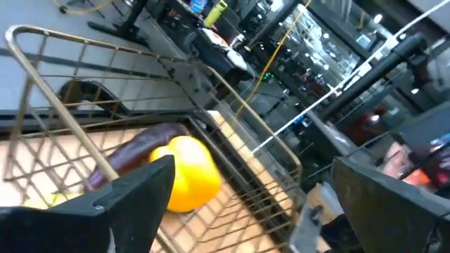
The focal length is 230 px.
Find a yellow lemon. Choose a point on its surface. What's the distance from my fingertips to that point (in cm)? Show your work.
Where the fingertips would meet: pixel (248, 168), depth ≈ 11.0 cm
Yellow lemon: pixel (190, 172), depth ≈ 22.8 cm
Forward = object depth - fingertip depth = 22.8 - 11.0 = 11.8 cm
Right of the fingertips ≈ -4.7 cm
Down from the fingertips ≈ 2.4 cm
Total distance = sqrt(forward^2 + right^2 + down^2) = sqrt(11.8^2 + (-4.7)^2 + 2.4^2) = 12.9 cm
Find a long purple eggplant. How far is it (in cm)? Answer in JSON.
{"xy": [140, 152], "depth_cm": 24.9}
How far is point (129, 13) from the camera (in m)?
2.372
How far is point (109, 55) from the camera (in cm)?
204.7
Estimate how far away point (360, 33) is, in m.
2.730
